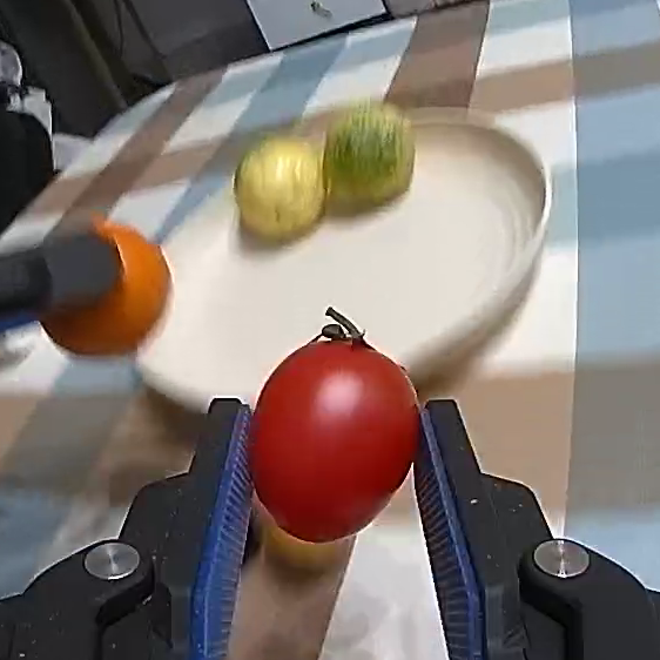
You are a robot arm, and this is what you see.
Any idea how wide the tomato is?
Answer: 3.3 centimeters.
